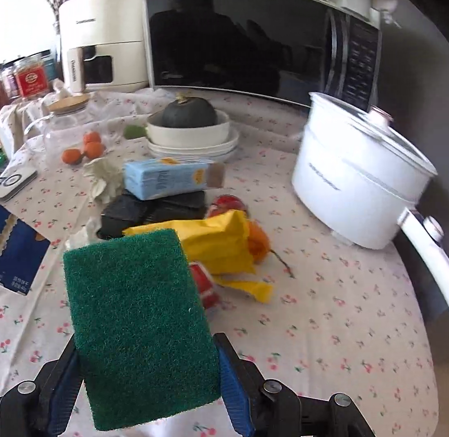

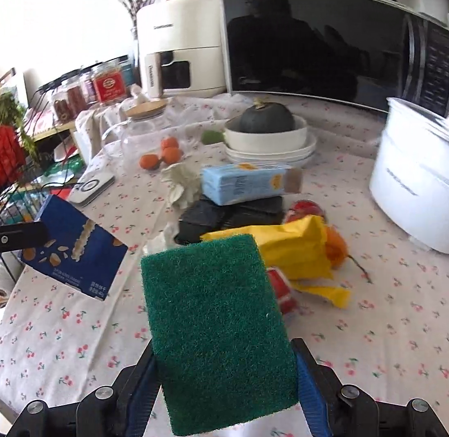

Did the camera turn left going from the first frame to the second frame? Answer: Yes.
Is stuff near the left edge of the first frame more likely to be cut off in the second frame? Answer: No.
